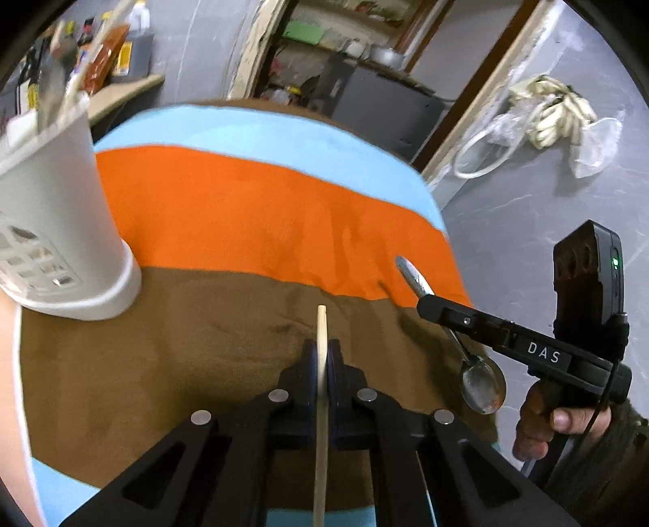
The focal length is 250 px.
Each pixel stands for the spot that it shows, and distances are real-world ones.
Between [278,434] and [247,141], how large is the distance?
0.302 m

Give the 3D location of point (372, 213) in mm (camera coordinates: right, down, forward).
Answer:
(61, -81, 280)

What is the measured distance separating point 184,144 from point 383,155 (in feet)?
1.040

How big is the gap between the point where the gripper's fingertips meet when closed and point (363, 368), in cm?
5.1

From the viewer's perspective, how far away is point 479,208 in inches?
27.97

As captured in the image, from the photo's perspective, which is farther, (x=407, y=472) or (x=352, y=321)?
(x=352, y=321)

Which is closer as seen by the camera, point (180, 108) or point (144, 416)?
point (144, 416)

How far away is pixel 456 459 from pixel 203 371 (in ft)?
0.430

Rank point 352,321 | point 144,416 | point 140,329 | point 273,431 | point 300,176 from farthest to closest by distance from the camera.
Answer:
point 300,176, point 352,321, point 140,329, point 144,416, point 273,431

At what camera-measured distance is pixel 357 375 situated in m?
0.094

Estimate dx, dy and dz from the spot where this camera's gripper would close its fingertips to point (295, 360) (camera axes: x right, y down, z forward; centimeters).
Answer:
(-1.6, 1.4, 2.1)

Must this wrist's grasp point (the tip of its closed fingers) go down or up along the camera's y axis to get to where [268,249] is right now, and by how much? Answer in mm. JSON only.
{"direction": "up", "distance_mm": 61}

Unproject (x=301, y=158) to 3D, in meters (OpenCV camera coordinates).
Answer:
(-0.023, -0.152, 0.280)

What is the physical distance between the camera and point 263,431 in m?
0.062

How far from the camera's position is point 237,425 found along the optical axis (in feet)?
0.207

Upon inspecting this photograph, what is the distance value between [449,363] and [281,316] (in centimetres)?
15.4

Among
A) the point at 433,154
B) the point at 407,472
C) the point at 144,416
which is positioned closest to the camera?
the point at 407,472

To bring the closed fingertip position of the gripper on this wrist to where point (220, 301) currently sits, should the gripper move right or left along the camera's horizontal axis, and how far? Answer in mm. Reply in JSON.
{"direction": "left", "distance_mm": 65}

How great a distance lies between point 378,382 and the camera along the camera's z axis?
16.2 centimetres

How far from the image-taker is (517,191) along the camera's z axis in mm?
556

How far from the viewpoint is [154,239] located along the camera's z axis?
15.8cm

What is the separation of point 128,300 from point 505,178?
935mm

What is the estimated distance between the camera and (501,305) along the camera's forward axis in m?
0.607

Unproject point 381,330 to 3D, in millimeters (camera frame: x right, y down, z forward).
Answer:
(48, 37, 190)

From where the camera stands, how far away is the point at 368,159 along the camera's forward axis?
35.0cm

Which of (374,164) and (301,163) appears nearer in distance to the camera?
(301,163)

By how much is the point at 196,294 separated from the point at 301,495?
14.1 cm
